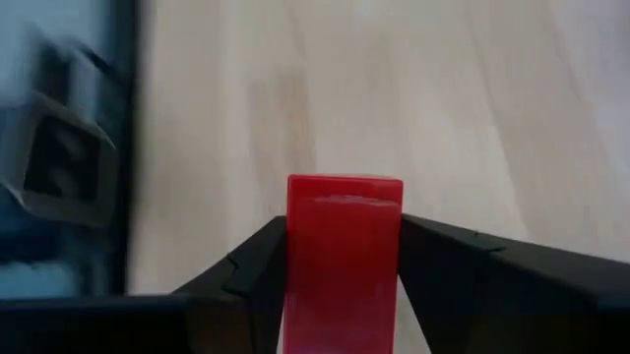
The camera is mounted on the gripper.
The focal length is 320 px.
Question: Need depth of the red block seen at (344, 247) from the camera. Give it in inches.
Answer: 3.5

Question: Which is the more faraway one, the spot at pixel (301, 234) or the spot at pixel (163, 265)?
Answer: spot at pixel (163, 265)

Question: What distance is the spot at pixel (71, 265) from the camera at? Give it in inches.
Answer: 5.9

